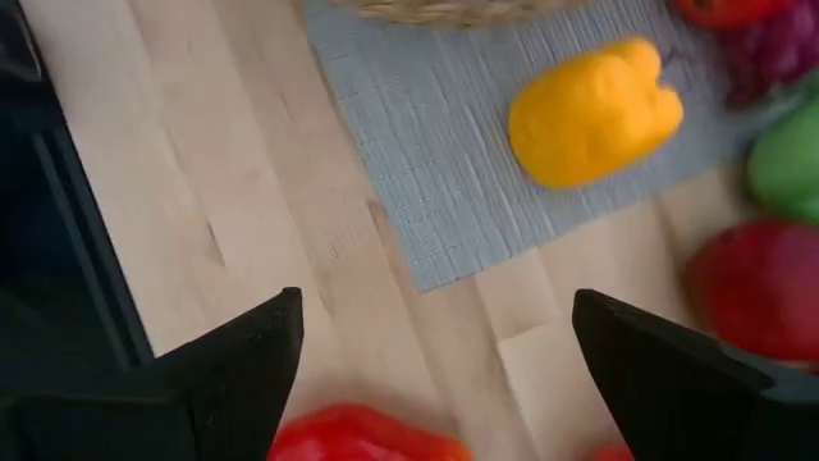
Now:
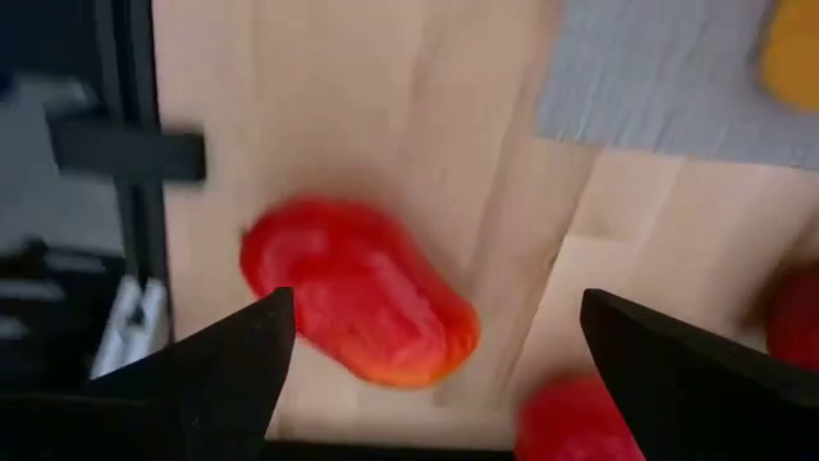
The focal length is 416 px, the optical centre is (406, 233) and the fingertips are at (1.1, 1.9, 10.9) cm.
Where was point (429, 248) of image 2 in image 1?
[404, 409]
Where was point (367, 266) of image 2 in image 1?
[361, 453]
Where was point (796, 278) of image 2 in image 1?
[692, 268]
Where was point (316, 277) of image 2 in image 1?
out of view
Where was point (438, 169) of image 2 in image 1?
[374, 350]
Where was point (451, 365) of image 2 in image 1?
out of view
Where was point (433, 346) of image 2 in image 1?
out of view
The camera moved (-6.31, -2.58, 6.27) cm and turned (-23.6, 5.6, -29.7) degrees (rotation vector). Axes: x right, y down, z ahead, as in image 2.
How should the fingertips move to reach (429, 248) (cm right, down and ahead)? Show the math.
In image 1: (404, 409)
Lens distortion: small
With the camera's turn undone = (404, 409) rotated by (23.6, -5.6, 29.7) degrees = (326, 204)
Parallax in x = 326 - 429 = -103 px
Pixels from centre = 326 - 406 = -80 px
Depth = (focal length * move right - pixels from centre * move ahead) / parallax = (416 * (-6.31) - (-80) * 6.27) / (-103) = (-2624.96 - (-501.6)) / (-103) = -2123.36 / (-103) = 20.6 cm
Right of the camera = (x - centre x) * depth / focal length = (429 - 406) * 20.6 / 416 = 1.1 cm
Down from the camera = (y - centre y) * depth / focal length = (248 - 233) * 20.6 / 416 = 0.7 cm
Offset = (right, down, depth) - fingertips = (1.1, 0.7, 20.6) - (1.1, 1.9, 10.9) = (0.0, -1.2, 9.7) cm
Between the fingers? no
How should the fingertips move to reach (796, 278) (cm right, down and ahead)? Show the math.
In image 1: (692, 268)
Lens distortion: small
With the camera's turn undone = (692, 268) rotated by (23.6, -5.6, 29.7) degrees = (624, 224)
Parallax in x = 624 - 796 = -172 px
Pixels from centre = 624 - 406 = 218 px
Depth = (focal length * move right - pixels from centre * move ahead) / parallax = (416 * (-6.31) - 218 * 6.27) / (-172) = (-2624.96 - 1366.86) / (-172) = -3991.82 / (-172) = 23.2 cm
Right of the camera ≈ 22.1 cm
Down from the camera ≈ 2.5 cm
Offset = (right, down, depth) - fingertips = (22.1, 2.5, 23.2) - (1.1, 1.9, 10.9) = (21.0, 0.6, 12.3) cm
Between the fingers? no
